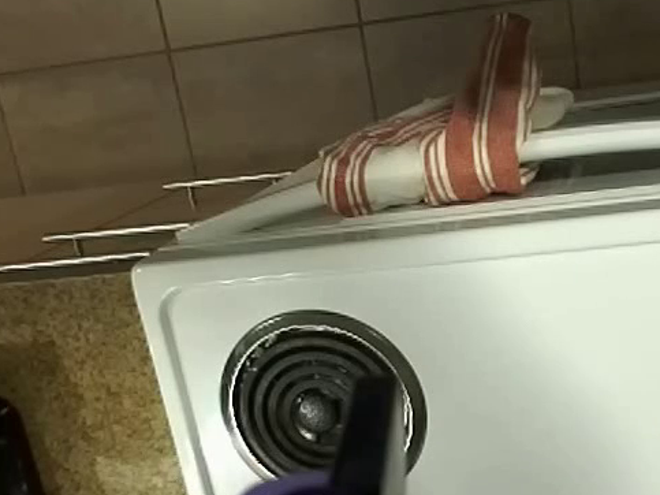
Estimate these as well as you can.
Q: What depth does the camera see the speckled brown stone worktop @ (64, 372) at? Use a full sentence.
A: As far as I can tell, the speckled brown stone worktop @ (64, 372) is 99.0 cm from the camera.
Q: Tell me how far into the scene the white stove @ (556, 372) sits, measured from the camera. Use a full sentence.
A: The white stove @ (556, 372) lies at roughly 80.5 cm from the camera.
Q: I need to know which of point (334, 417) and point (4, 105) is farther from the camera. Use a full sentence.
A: Between point (334, 417) and point (4, 105), the greater distance from the camera belongs to point (4, 105).
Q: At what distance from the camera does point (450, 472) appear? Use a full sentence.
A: The z-distance from the camera to point (450, 472) is 85.7 cm.
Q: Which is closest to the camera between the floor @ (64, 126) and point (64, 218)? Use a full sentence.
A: Between the floor @ (64, 126) and point (64, 218), the one that comes first in depth is point (64, 218).
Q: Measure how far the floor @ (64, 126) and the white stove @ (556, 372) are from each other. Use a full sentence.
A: Taking depth into account, the floor @ (64, 126) and the white stove @ (556, 372) are 127.8 cm apart.
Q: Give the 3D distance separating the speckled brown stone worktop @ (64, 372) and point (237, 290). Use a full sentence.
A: Taking depth into account, the speckled brown stone worktop @ (64, 372) and point (237, 290) are 21.9 cm apart.
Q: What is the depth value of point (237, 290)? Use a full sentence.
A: The depth of point (237, 290) is 87.5 cm.
